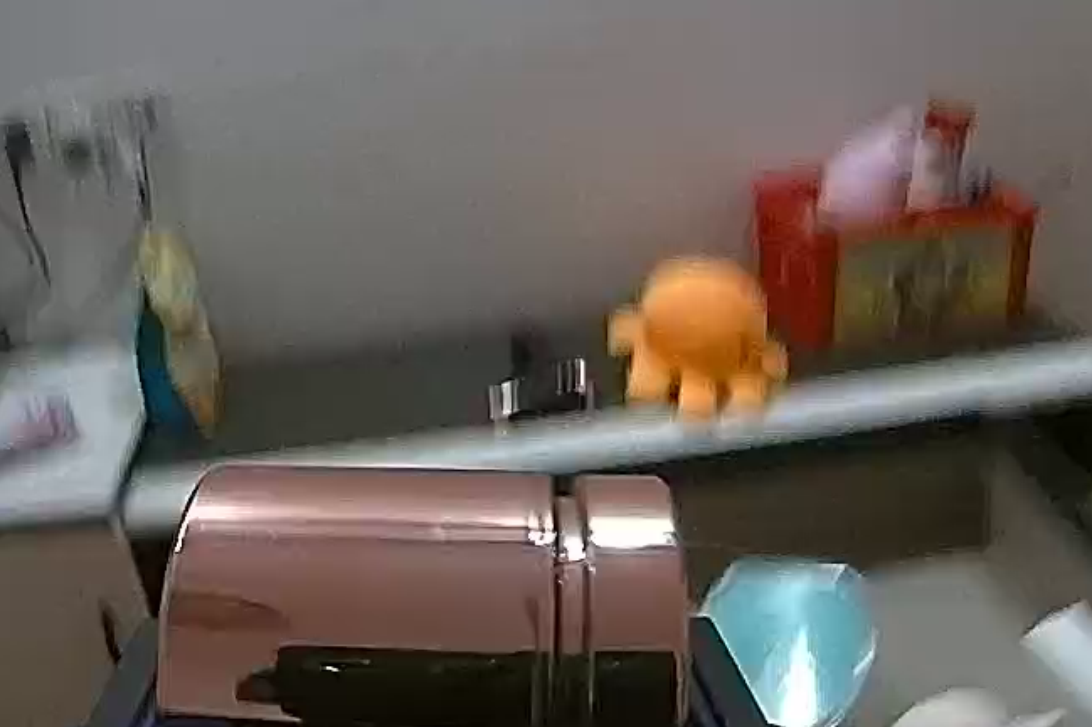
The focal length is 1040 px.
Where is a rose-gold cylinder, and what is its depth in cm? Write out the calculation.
Pixel: (399, 665)
Edges: (160, 655), (686, 674)
Apparent span = √((686 - 160)² + (674 - 655)²) = 526 px
True span ≈ 5.0 cm
Distance = focal length · true span / apparent span = 1040 · 5.0 / 526 = 9.9 cm
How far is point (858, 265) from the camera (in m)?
1.122
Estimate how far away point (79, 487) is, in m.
1.042
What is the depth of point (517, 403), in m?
1.103
